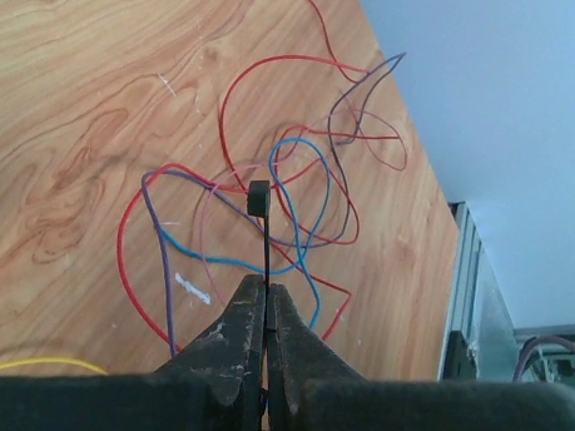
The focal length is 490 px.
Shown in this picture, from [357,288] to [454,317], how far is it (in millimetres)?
246

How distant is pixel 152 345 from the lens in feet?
0.681

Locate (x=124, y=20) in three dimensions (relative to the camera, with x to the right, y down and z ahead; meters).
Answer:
(-0.077, -0.092, 0.230)

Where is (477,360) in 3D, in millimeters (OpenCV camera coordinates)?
(229, 174, 592)

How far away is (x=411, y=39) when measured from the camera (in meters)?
0.566

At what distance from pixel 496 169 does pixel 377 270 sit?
321 millimetres

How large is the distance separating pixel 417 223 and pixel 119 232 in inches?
14.49

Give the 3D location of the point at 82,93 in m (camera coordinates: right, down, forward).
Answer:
(-0.086, -0.051, 0.202)

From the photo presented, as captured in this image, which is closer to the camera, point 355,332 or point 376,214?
point 355,332

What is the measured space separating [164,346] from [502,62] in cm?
50.5

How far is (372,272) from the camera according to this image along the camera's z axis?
402 millimetres

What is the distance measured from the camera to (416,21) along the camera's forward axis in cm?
55.2

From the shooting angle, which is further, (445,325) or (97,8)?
(445,325)

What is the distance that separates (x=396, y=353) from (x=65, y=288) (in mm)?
304

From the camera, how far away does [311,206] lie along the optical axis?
1.116 ft

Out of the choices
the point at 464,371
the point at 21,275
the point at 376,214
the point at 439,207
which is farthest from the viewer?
the point at 439,207

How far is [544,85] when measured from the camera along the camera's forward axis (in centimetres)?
55.9

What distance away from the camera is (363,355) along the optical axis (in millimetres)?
364

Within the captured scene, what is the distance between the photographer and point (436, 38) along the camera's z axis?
558 mm

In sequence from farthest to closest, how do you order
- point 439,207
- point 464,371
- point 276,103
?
point 439,207
point 464,371
point 276,103

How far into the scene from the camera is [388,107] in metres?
0.506

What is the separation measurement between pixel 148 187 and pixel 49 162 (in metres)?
0.048

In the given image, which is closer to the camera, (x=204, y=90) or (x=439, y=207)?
(x=204, y=90)
